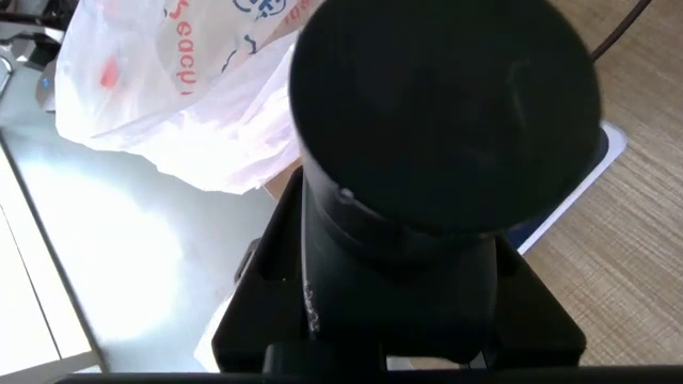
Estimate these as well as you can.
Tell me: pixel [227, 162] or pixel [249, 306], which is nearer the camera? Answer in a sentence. Pixel [249, 306] is in front.
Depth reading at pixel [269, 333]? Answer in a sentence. It's 7.2 centimetres away.
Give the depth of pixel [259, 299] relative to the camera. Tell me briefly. Close to 7.9 centimetres.
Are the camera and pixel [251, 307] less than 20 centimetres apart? yes
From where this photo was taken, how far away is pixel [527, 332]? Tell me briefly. 7.4 centimetres.
